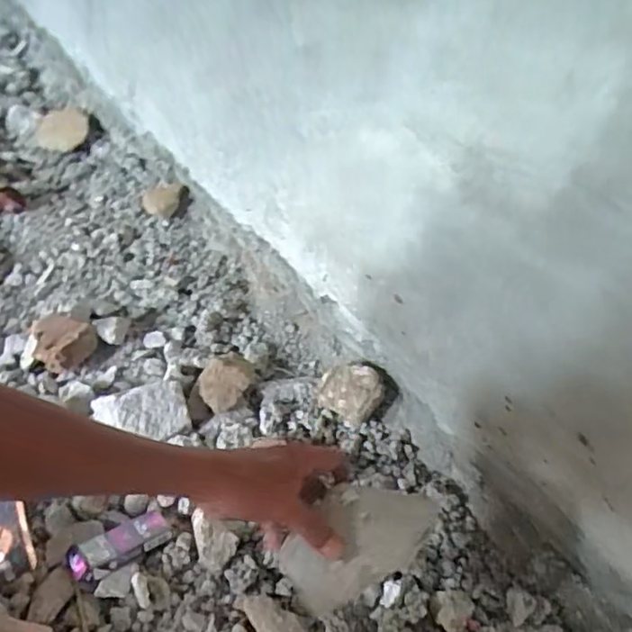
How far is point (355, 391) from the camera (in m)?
0.756
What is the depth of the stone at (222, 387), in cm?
82.7
